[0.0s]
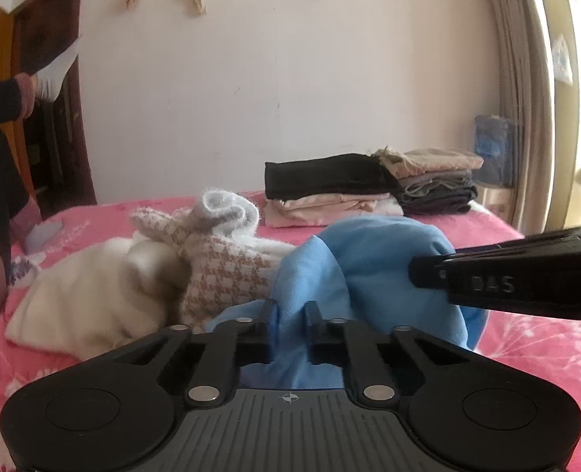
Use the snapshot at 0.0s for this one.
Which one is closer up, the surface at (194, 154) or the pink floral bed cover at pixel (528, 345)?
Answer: The pink floral bed cover at pixel (528, 345).
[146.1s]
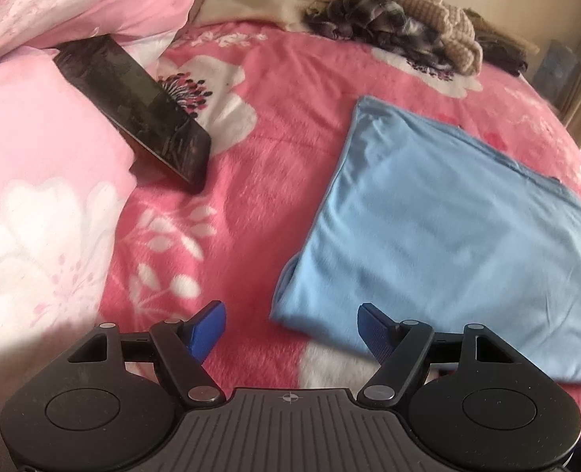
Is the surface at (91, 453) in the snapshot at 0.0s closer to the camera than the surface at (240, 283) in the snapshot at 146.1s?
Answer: Yes.
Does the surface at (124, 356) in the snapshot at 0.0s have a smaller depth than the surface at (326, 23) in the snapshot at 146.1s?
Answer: Yes.
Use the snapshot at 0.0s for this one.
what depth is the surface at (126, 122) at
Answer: Roughly 1.397 m.
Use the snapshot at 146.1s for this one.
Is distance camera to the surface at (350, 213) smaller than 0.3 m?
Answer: Yes.
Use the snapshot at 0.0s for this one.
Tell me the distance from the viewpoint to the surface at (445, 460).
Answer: Roughly 0.039 m.
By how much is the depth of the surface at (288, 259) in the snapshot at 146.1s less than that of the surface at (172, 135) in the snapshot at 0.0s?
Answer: 1.269 m.
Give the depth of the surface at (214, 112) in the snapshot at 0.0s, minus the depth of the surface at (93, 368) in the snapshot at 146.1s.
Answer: 1.378 m.
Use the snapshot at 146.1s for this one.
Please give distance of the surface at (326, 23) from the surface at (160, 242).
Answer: Roughly 0.468 m.
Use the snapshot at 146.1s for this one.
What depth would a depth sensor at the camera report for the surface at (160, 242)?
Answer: Roughly 0.185 m.
